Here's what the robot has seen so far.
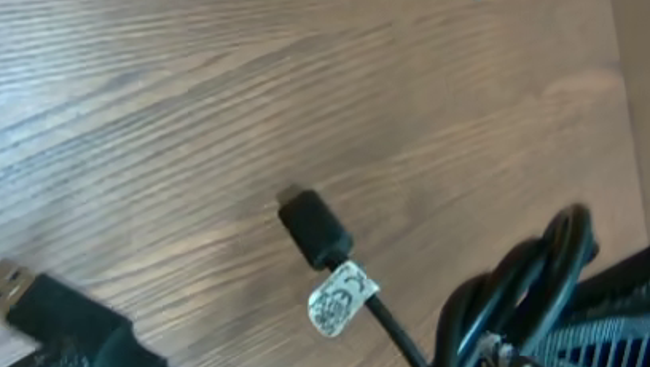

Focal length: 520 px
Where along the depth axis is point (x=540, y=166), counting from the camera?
673 millimetres
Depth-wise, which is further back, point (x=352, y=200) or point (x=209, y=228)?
point (x=352, y=200)
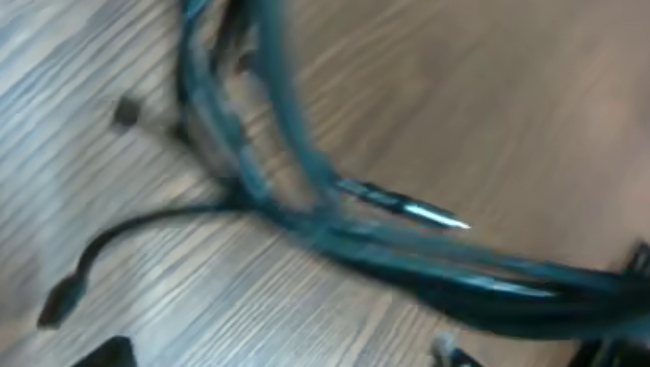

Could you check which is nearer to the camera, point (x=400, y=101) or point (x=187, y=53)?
point (x=187, y=53)
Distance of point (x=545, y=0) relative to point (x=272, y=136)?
327 millimetres
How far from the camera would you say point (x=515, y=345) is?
457 millimetres
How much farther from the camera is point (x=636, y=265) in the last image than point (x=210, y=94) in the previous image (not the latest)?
172 millimetres
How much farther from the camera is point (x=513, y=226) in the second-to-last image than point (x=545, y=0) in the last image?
125 millimetres
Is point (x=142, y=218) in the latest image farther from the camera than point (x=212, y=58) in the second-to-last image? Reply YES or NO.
NO
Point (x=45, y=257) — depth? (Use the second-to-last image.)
302 millimetres
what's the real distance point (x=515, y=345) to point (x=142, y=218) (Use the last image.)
337 millimetres
